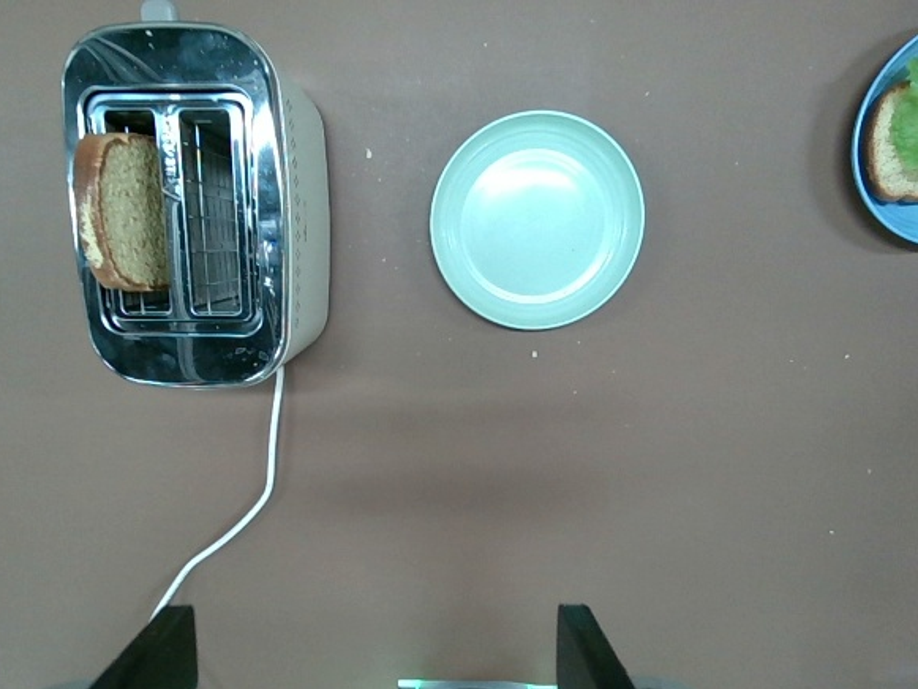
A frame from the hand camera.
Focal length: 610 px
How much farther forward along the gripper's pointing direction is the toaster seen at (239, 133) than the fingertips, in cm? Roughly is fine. 27 centimeters
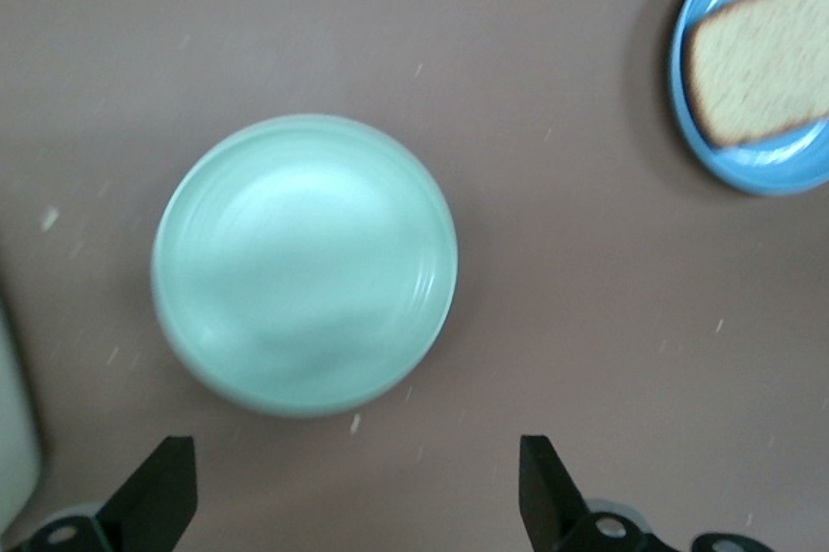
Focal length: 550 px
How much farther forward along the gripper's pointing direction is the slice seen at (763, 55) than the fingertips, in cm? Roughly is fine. 26 centimeters
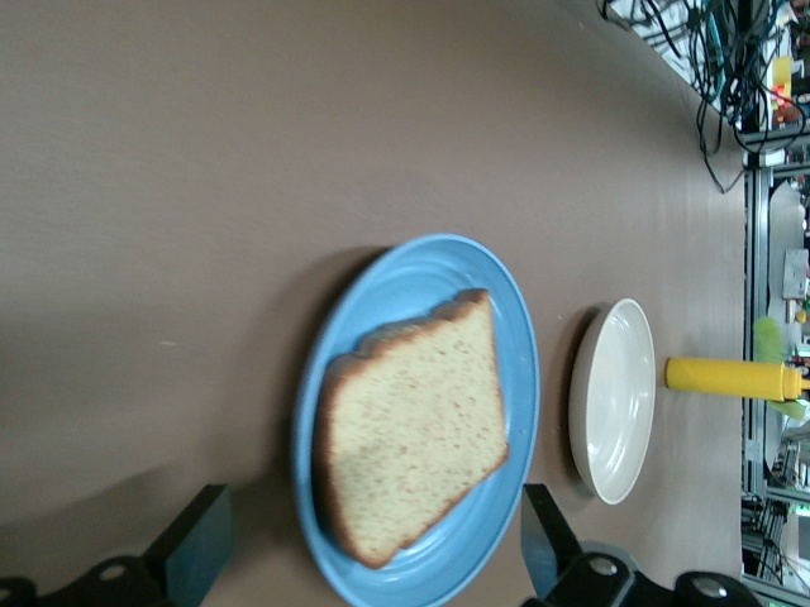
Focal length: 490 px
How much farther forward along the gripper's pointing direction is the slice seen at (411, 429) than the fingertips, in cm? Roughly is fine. 9 centimeters
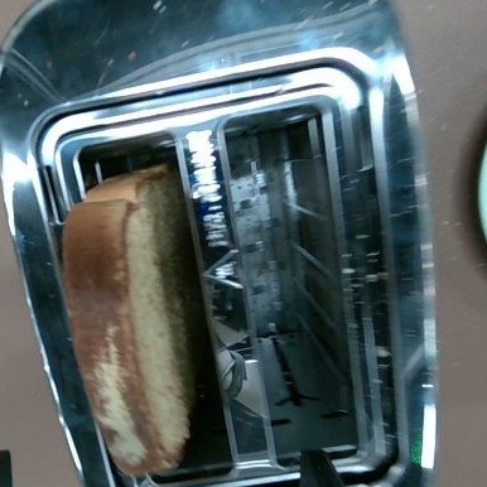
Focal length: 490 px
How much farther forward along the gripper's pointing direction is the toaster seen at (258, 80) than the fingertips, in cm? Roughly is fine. 1 centimeter
